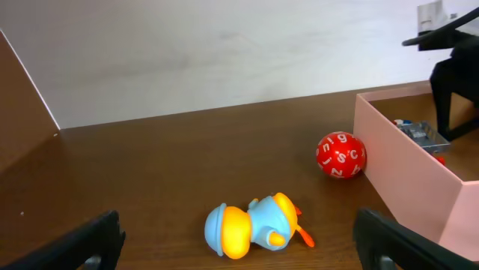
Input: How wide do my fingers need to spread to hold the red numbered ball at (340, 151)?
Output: Around 6.2 centimetres.
